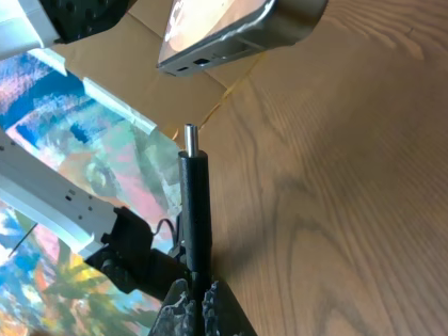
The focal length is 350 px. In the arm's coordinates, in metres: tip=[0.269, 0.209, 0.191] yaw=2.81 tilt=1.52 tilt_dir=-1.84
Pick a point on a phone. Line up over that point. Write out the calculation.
Phone: pixel (227, 25)
Where the gripper would land: below the image
Error right in the image ~ 0.059 m
Error up in the image ~ 0.001 m
Image right, in the arm's axes = (cos(yaw), sin(yaw)) = (cos(2.81), sin(2.81)) = (-0.946, 0.326)
Image up, in the arm's axes = (-sin(yaw), cos(yaw)) = (-0.326, -0.946)
Move = error right * image right + error up * image up = 0.059 * (-0.946, 0.326) + 0.001 * (-0.326, -0.946) = (-0.056, 0.018) m
Target = tip + move = (0.269, 0.209) + (-0.056, 0.018) = (0.213, 0.227) m
Distance to move = sqrt((-0.056)**2 + 0.018**2) = 0.059 m
Lined up before the move (within 0.02 m)? 0.059 >= 0.02, so no
